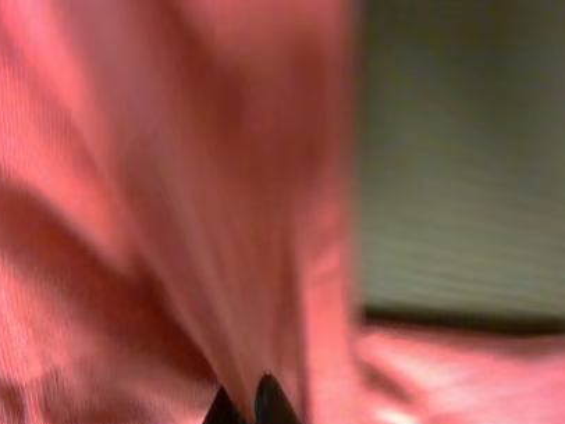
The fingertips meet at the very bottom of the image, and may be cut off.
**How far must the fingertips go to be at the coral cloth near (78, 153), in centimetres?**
7.7 centimetres.

